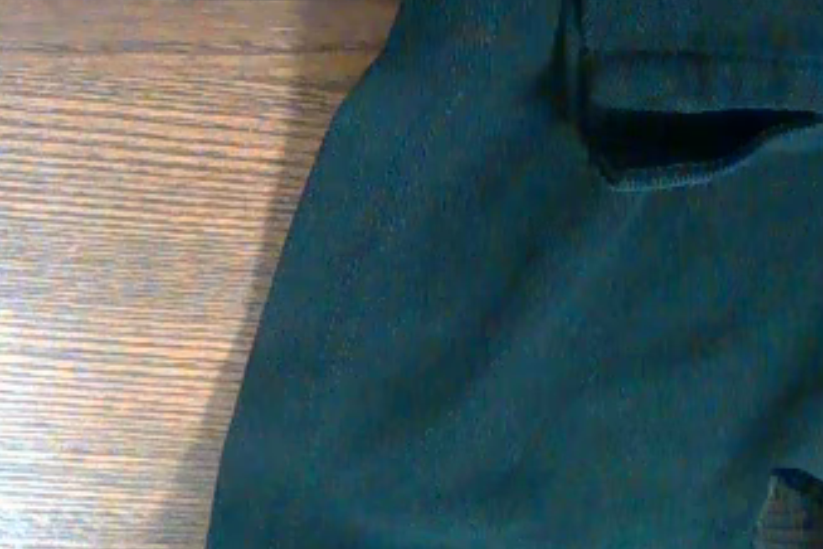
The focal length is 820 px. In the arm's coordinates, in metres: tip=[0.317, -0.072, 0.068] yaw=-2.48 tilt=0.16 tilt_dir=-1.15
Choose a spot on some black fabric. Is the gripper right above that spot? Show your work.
Black fabric: pixel (731, 225)
Where the gripper would land: (350, 280)
Offset right in the image ~ 0.079 m
Offset up in the image ~ 0.012 m
Image right, in the arm's axes = (cos(yaw), sin(yaw)) = (cos(-2.48), sin(-2.48)) = (-0.789, -0.614)
Image up, in the arm's axes = (-sin(yaw), cos(yaw)) = (0.614, -0.789)
Move = offset right * image right + offset up * image up = 0.079 * (-0.789, -0.614) + 0.012 * (0.614, -0.789) = (-0.055, -0.058) m
Goal = tip + move = (0.317, -0.072) + (-0.055, -0.058) = (0.262, -0.130) m
Length of the move = sqrt((-0.055)**2 + (-0.058)**2) = 0.080 m
Lined up (within 0.02 m)? 0.080 >= 0.02, so no
